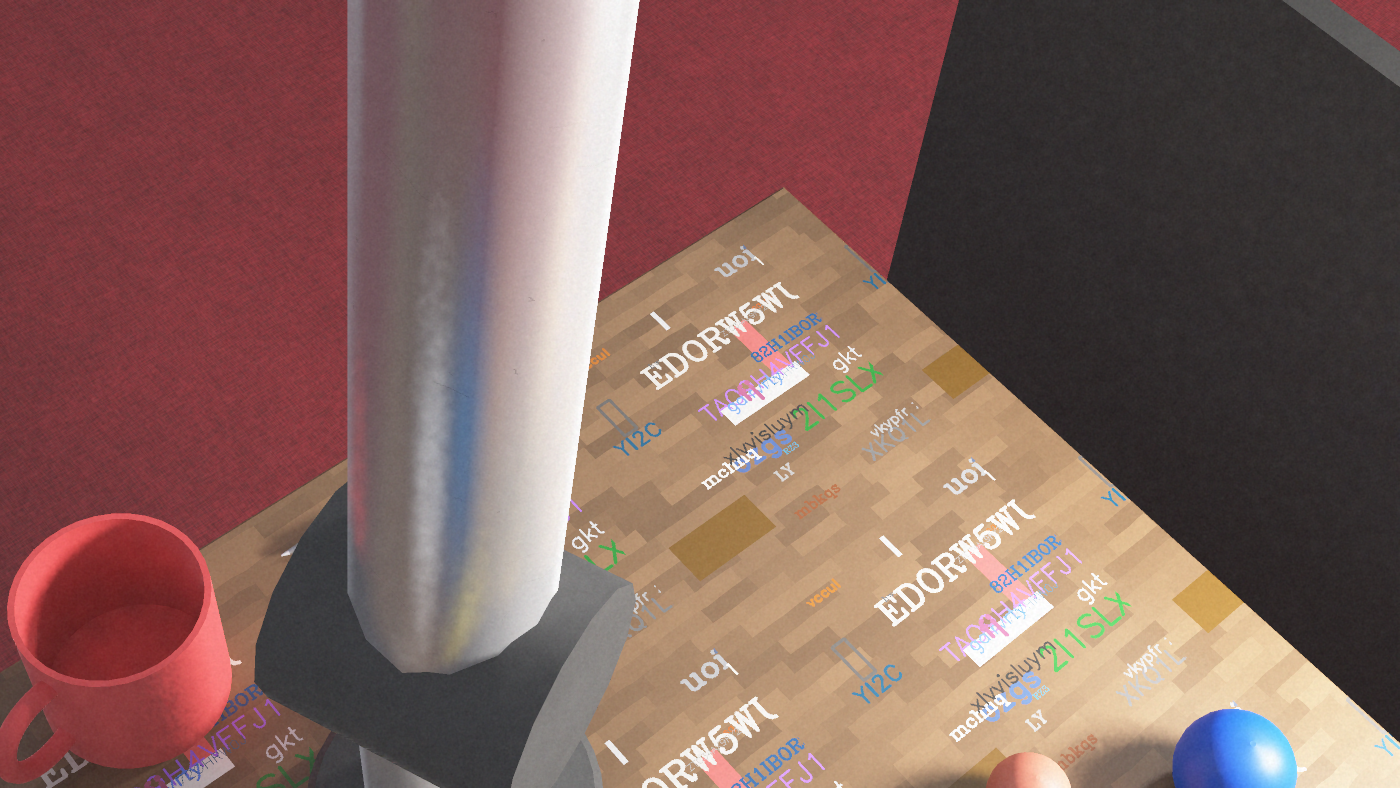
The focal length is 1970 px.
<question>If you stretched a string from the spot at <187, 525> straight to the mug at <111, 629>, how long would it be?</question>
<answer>~81.1 cm</answer>
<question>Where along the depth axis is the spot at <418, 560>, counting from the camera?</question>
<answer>~65.9 cm</answer>
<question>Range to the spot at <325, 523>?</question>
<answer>~72.8 cm</answer>
